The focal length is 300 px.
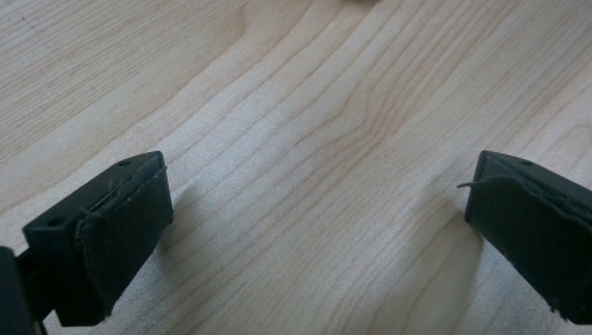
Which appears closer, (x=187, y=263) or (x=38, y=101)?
(x=187, y=263)

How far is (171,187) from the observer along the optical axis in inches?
4.05

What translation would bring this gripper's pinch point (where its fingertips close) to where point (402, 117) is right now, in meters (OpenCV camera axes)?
(0.030, -0.025, 0.000)

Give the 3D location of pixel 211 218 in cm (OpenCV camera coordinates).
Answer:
(-2.7, 1.7, 9.9)

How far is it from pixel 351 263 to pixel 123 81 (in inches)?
4.33

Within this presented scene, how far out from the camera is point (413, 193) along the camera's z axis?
0.102m

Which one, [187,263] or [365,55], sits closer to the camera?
[187,263]

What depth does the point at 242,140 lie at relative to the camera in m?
0.109

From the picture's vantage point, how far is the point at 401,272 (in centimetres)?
9.2

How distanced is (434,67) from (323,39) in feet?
0.154

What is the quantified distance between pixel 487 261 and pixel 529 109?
0.062 m

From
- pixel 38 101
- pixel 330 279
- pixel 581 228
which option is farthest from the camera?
pixel 38 101

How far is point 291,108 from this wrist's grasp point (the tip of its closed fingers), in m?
0.031

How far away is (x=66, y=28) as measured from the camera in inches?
5.16

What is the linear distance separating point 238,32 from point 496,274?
13.0 centimetres

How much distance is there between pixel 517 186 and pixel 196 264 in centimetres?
8.9

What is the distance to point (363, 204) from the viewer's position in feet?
0.329

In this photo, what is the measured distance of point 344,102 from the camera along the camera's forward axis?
11.5 centimetres

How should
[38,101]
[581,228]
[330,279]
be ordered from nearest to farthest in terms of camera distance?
[581,228] < [330,279] < [38,101]

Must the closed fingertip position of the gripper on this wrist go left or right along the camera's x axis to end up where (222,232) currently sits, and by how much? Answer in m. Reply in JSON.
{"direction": "left", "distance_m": 0.034}

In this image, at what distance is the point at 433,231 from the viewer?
0.097m

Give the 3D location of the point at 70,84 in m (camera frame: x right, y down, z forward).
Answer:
(-0.089, -0.033, 0.119)

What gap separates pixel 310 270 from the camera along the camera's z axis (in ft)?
0.304

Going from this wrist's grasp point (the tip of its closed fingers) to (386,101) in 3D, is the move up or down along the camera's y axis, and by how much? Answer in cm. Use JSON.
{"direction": "up", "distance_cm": 3.2}

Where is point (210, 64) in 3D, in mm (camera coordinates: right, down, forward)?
(-34, -41, 123)
